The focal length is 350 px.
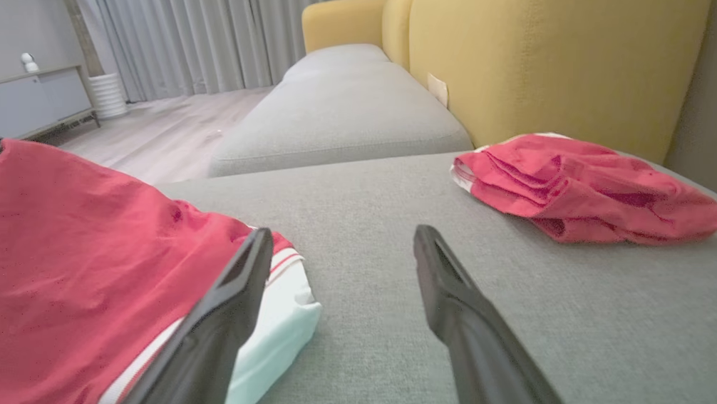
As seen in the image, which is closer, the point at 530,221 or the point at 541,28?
the point at 530,221

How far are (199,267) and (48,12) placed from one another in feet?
12.823

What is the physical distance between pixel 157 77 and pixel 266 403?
437.6 cm

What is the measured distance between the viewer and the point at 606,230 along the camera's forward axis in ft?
0.890

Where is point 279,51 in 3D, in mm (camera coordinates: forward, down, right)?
(3654, -1573, -828)

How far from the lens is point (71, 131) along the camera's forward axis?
2.776 metres

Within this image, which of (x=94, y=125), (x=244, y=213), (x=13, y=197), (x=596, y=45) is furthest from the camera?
(x=94, y=125)

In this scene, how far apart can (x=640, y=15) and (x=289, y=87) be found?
0.942m

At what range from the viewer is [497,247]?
28.7 centimetres

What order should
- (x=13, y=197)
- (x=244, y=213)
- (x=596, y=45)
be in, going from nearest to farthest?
(x=13, y=197) → (x=244, y=213) → (x=596, y=45)

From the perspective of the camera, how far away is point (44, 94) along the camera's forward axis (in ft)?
7.368

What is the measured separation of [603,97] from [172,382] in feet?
2.301

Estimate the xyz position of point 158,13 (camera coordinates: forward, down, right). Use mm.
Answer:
(3417, -1909, -2019)

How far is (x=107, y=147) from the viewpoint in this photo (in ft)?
7.244

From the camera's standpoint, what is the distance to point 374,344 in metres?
0.216

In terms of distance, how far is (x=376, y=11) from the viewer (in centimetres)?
265.4

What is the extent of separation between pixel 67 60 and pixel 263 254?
13.192ft

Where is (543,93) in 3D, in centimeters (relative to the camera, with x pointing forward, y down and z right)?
(58.6, -17.7, 30.0)

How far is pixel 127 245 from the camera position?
251 mm

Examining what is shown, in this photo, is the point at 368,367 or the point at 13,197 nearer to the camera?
the point at 368,367

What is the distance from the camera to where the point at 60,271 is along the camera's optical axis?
22.4 centimetres

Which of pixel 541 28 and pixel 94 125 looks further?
pixel 94 125
